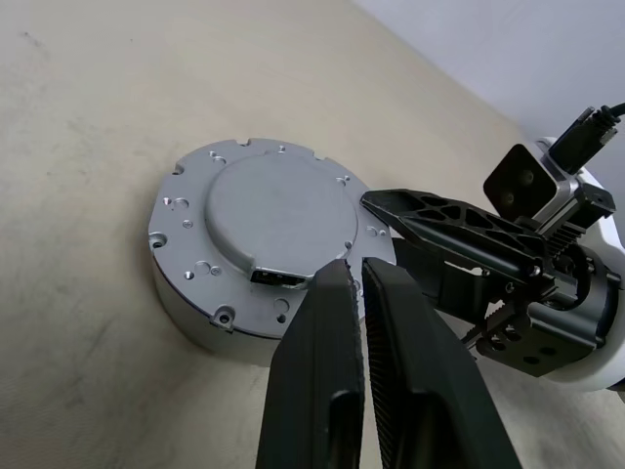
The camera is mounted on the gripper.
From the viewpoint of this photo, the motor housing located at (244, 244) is 126 mm away.
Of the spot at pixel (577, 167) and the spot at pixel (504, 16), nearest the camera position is the spot at pixel (577, 167).
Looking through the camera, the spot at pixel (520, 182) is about 182 mm away.
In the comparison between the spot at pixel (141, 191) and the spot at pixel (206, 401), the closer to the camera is the spot at pixel (206, 401).
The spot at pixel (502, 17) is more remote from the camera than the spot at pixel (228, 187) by 468 mm.
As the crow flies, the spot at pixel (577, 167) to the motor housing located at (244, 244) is 150 mm.
